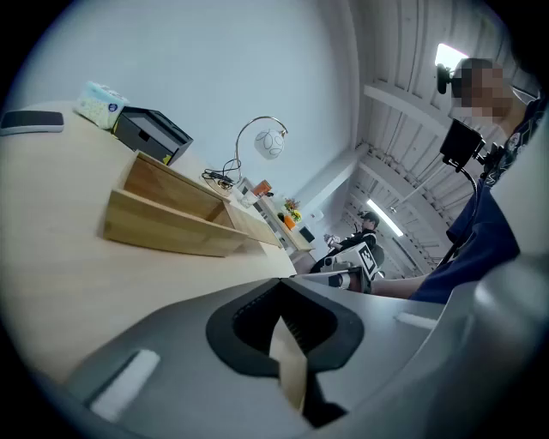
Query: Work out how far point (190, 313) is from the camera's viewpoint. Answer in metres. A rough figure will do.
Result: 0.05
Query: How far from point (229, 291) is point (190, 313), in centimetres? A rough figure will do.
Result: 3
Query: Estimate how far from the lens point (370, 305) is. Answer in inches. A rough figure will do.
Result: 2
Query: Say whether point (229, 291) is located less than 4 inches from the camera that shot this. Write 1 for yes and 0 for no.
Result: 1
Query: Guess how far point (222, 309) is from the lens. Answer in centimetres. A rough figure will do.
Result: 6
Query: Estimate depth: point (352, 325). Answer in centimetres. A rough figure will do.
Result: 4
